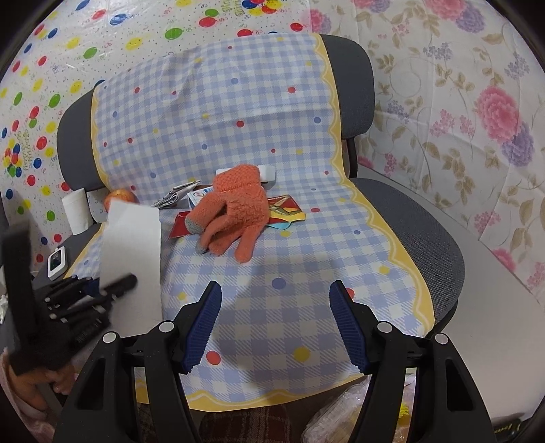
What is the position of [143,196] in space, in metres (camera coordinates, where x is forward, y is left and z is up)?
(0.430, 0.318, 0.085)

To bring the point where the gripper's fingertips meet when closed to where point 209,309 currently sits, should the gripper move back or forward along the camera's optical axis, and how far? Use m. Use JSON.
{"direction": "back", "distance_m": 0.034}

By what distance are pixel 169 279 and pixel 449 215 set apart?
56.3cm

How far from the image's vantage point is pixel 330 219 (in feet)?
1.006

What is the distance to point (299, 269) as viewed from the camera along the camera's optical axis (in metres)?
0.234

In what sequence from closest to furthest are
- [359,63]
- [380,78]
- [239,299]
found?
[239,299]
[359,63]
[380,78]

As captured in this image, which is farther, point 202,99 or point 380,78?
point 380,78

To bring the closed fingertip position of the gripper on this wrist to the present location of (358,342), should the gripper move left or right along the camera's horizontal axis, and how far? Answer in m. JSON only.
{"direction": "right", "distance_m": 0.032}

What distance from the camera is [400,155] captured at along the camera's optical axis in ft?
1.489

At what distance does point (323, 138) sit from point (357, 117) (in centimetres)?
9.3

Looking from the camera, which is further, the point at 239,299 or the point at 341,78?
the point at 341,78

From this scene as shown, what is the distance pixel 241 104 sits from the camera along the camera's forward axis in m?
0.359

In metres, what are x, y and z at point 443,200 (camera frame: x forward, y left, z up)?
(0.374, -0.398, 0.075)

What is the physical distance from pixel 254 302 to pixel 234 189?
157 mm

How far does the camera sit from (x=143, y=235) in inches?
8.73

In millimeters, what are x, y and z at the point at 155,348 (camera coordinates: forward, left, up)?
(58, 43, -42)

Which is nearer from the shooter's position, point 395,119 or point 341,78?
point 341,78

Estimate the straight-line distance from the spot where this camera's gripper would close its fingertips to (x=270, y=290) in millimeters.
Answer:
86

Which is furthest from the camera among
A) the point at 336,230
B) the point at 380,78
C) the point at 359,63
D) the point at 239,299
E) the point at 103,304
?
the point at 380,78

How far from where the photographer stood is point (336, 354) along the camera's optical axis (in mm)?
162

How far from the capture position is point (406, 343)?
60 mm

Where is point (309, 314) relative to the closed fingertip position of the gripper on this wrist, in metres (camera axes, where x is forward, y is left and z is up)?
(0.057, -0.032, -0.042)

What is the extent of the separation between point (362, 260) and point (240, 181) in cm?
19.6

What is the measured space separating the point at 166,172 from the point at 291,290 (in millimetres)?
364

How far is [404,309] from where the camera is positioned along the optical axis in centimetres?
17.4

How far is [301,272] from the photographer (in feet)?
0.753

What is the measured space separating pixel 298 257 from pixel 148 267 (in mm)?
179
